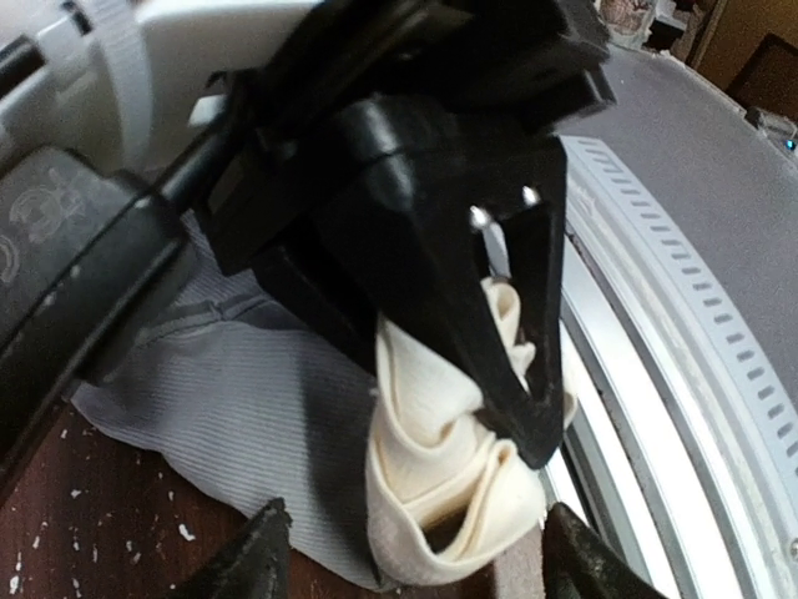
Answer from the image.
(1) Still short of the grey cloth seen at 247,402 after the jaws advance 2 centimetres straight ahead?
Solution: Yes.
(2) Which way is the grey cloth seen at 247,402 from the fingertips, left or right, and how far? Round it.
Solution: 5 centimetres left.
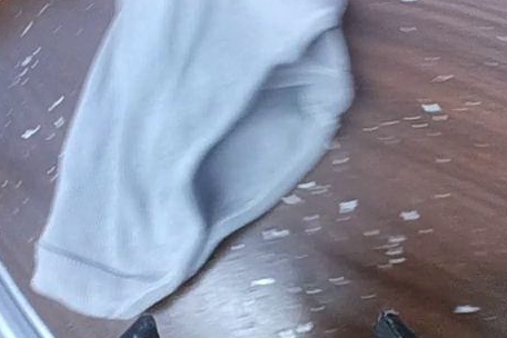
(3) Which way is the grey cloth seen at 218,91 from the fingertips, left or right, and how far? Round it.
Solution: 2 centimetres left.
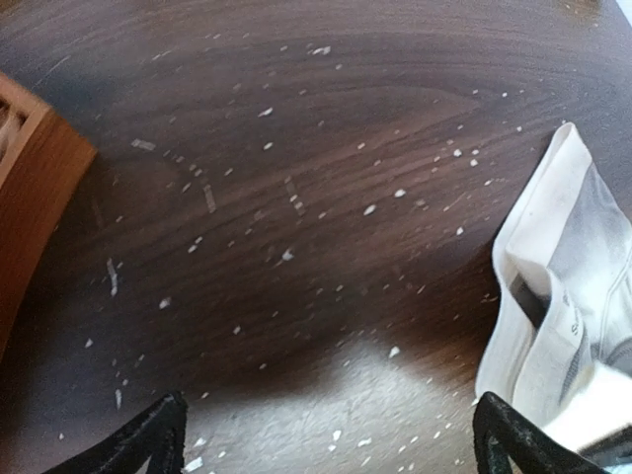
(4) Which way is the wooden tray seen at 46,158 from the fingertips, left or right, and how far? Round it.
Solution: 11 centimetres left.
